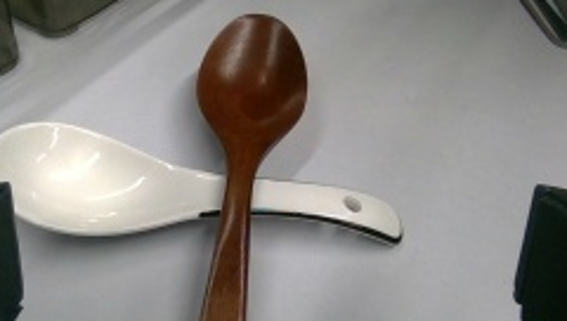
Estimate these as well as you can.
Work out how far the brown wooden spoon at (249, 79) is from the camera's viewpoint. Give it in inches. 7.4
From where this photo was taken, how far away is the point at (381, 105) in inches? 9.0
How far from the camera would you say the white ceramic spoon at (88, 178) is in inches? 6.3
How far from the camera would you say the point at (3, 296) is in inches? 2.9
